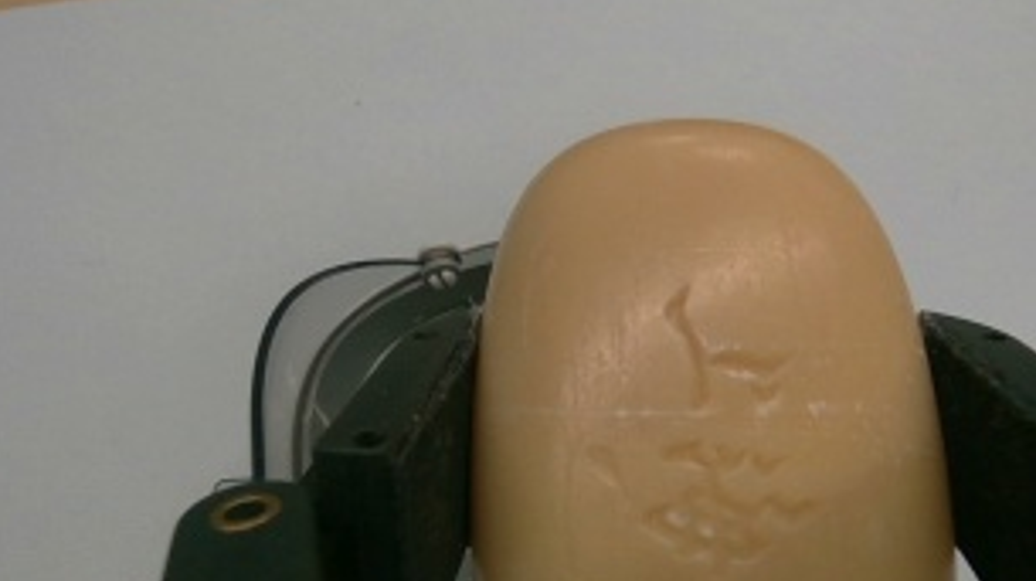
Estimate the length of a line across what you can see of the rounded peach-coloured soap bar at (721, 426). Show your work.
Real size ≈ 5.2 cm
Endpoints: (477, 426), (935, 426)
Size in pixels = 935 - 477 = 458 px
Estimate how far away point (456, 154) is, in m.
0.25
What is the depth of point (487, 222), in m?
0.24
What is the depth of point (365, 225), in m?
0.24
